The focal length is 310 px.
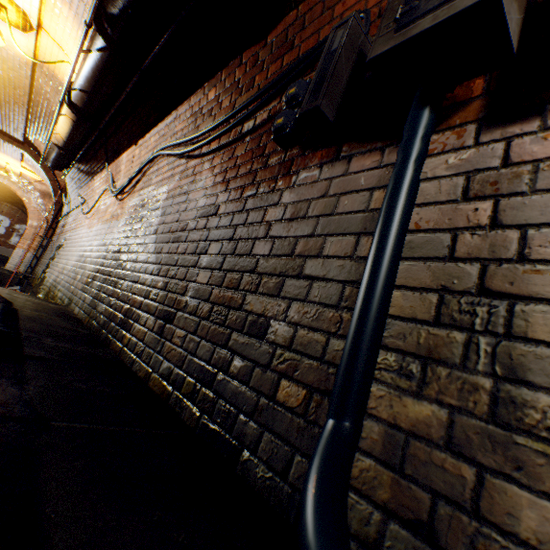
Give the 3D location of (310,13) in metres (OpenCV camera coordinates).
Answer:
(0.22, -1.58, 1.86)

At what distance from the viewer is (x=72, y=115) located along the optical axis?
15.5 feet

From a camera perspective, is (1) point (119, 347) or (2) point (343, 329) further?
(1) point (119, 347)

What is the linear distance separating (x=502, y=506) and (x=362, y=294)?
1.71 feet

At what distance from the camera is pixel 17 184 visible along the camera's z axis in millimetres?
14978

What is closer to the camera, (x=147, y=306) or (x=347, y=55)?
(x=347, y=55)

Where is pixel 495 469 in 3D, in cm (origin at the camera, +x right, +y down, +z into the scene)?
(44, 39, 60)

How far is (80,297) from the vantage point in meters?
4.06

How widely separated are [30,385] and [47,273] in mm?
7815

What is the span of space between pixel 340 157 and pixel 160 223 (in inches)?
78.1

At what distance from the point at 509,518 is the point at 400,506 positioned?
0.21 metres

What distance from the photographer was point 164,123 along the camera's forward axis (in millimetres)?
3701

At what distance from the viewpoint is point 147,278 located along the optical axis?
8.25ft

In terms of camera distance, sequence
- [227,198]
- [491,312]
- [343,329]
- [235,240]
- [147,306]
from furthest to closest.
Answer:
1. [147,306]
2. [227,198]
3. [235,240]
4. [343,329]
5. [491,312]

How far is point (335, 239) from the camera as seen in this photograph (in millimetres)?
1169

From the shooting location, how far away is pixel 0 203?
85.4 feet

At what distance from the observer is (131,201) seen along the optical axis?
13.3ft

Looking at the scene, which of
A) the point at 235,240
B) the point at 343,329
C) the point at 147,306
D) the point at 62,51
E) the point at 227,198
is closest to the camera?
the point at 343,329

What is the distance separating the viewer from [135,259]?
295 centimetres

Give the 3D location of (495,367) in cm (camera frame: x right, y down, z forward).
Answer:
(49, 20, 66)

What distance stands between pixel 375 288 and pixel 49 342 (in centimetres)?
212

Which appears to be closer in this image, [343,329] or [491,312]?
[491,312]

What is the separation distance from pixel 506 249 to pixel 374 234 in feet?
1.08
